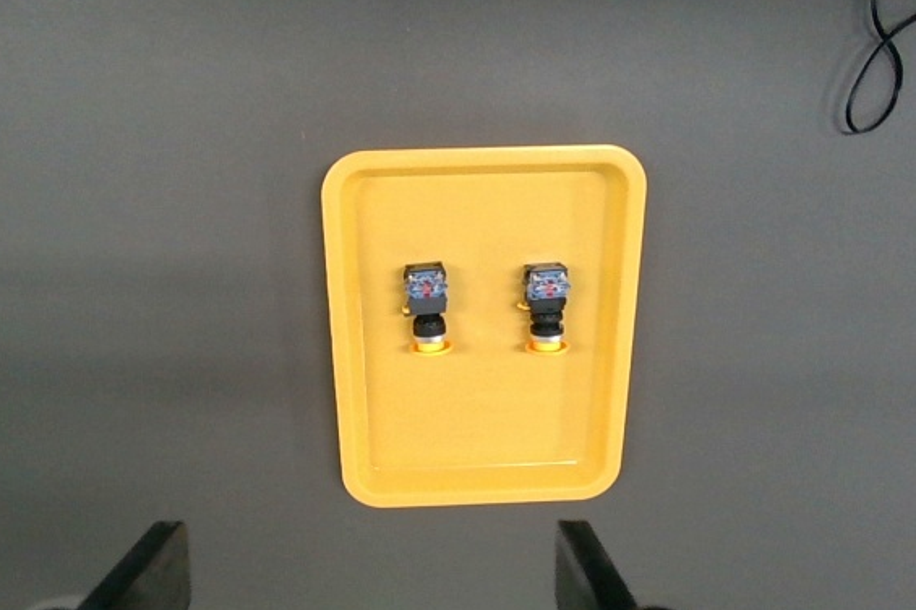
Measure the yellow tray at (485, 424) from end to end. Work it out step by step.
Actual span ≈ 26.3 cm
Endpoints: (331, 330), (632, 322)
Apparent span = sqrt((632 - 331)^2 + (330 - 322)^2) = 301 px
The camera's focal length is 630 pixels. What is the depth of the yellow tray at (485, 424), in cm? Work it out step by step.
Depth = focal length * actual span / apparent span = 630 * 26.3 / 301 = 55.0 cm
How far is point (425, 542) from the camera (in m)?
0.654
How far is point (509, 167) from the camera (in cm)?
51.7
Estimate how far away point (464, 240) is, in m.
0.549
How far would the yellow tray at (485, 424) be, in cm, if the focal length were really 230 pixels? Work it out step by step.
Depth = focal length * actual span / apparent span = 230 * 26.3 / 301 = 20.1 cm
